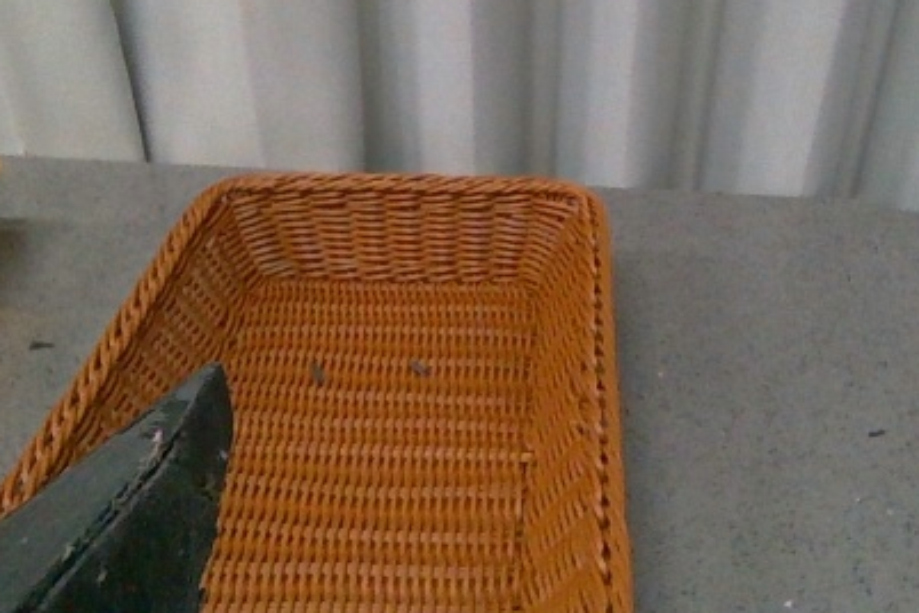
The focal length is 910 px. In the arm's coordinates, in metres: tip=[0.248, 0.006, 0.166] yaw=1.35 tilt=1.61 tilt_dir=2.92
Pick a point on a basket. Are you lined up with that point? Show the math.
Basket: at (401, 540)
Going straight down, the gripper lands: below the picture
Gap right in the picture: about -0.063 m
Gap up in the picture: about 0.202 m
Picture right, in the arm's axes = (cos(yaw), sin(yaw)) = (cos(1.35), sin(1.35)) = (0.219, 0.976)
Picture up, in the arm's axes = (-sin(yaw), cos(yaw)) = (-0.976, 0.219)
Move = gap right * picture right + gap up * picture up = -0.063 * (0.219, 0.976) + 0.202 * (-0.976, 0.219) = (-0.211, -0.017) m
Goal = tip + move = (0.248, 0.006) + (-0.211, -0.017) = (0.037, -0.011) m
Length of the move = sqrt((-0.211)^2 + (-0.017)^2) = 0.212 m
Lined up (within 0.02 m)? 0.212 >= 0.02, so no
